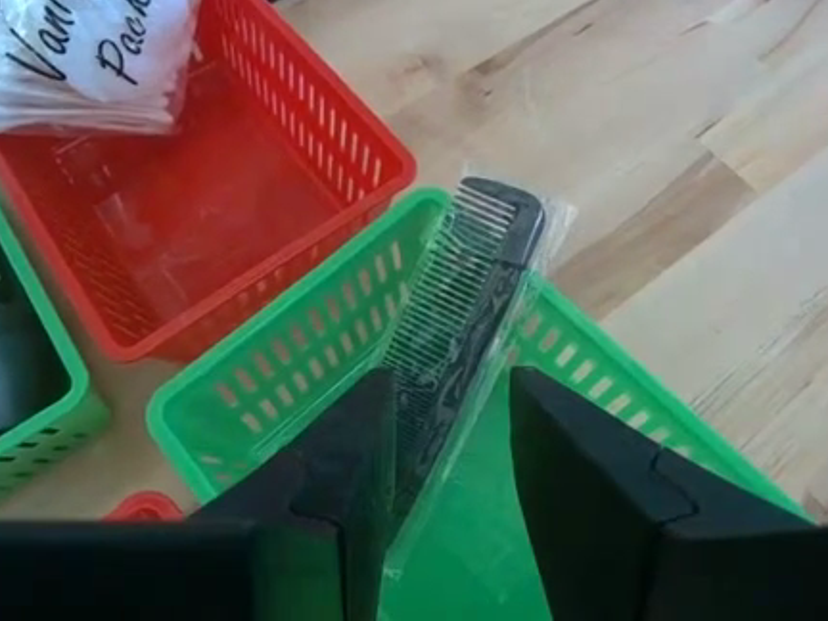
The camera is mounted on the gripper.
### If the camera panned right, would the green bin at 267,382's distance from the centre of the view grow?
yes

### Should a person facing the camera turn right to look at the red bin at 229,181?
yes

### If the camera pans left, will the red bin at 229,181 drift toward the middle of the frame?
yes

